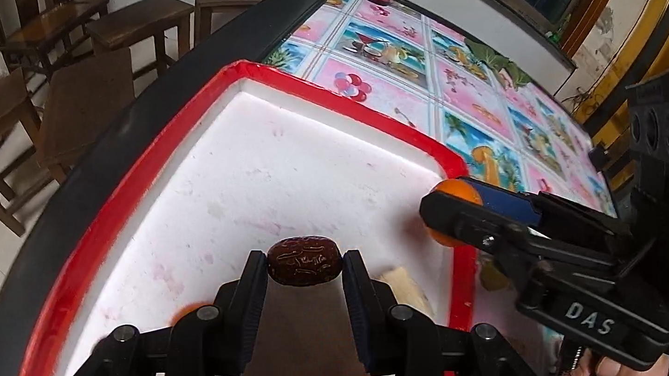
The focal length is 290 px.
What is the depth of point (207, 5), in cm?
93.3
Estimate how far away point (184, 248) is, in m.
0.147
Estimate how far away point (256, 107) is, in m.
0.221
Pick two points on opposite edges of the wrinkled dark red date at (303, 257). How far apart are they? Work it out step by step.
Real span ≈ 2.2 cm
Edge pixels: (302, 236), (306, 286)
Apparent span = √((306 − 302)² + (286 − 236)²) = 50 px
